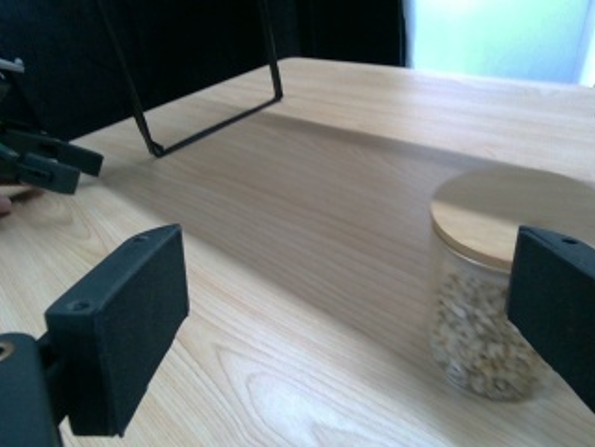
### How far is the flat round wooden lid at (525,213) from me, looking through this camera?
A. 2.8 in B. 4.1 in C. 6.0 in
C. 6.0 in

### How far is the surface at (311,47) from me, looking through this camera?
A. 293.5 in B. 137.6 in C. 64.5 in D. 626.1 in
C. 64.5 in

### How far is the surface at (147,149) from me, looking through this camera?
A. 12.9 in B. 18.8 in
B. 18.8 in

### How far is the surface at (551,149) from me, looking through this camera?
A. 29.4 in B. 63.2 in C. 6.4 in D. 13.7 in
D. 13.7 in

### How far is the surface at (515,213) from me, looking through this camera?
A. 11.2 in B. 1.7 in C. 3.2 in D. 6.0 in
D. 6.0 in

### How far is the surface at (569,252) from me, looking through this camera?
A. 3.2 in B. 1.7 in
A. 3.2 in

